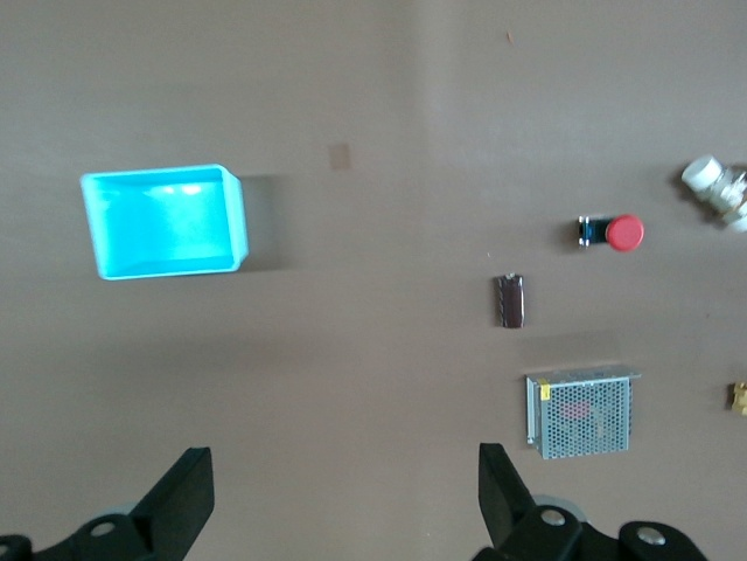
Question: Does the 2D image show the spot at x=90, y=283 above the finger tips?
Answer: Yes.

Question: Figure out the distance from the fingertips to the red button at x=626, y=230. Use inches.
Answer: Around 17.1 in.

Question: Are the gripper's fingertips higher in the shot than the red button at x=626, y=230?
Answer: No.

